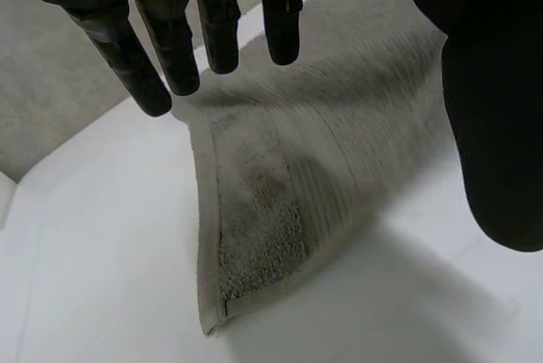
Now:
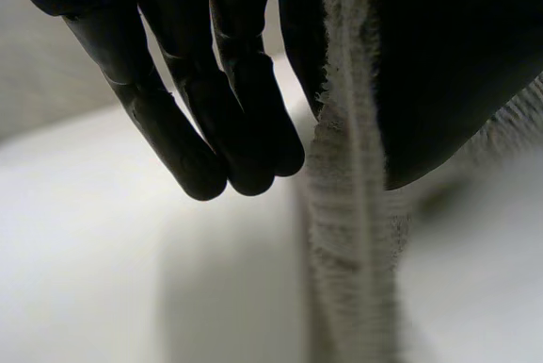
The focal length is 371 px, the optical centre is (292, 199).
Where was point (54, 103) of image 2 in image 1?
[55, 111]
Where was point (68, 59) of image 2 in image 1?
[54, 59]
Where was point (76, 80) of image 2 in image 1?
[70, 79]
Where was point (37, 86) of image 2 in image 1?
[32, 98]
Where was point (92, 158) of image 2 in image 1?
[130, 145]
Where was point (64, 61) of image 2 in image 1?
[51, 63]
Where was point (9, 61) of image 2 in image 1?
out of view
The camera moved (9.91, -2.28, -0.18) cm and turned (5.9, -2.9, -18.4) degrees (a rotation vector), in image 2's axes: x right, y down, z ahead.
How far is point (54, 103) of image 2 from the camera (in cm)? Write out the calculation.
Same point in image 1: (55, 111)
Lens distortion: small
Corrected for the turn = (55, 111) rotated by (-5.9, 2.9, 18.4) degrees = (118, 89)
Disparity in x = 118 - 54 = 64 px
Pixels from centre = 118 - 292 = -174 px
Depth = (focal length · move right - pixels from centre · move ahead) / disparity = (371 · 9.91 - (-174) · (-0.18)) / 64 = (3676.61 - 31.32) / 64 = 3645.29 / 64 = 57.0 cm
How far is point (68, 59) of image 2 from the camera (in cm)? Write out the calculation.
Same point in image 1: (54, 59)
Lens distortion: small
Corrected for the turn = (54, 59) rotated by (-5.9, 2.9, 18.4) degrees = (134, 44)
Disparity in x = 134 - 68 = 66 px
Pixels from centre = 134 - 292 = -158 px
Depth = (focal length · move right - pixels from centre · move ahead) / disparity = (371 · 9.91 - (-158) · (-0.18)) / 66 = (3676.61 - 28.44) / 66 = 3648.17 / 66 = 55.3 cm
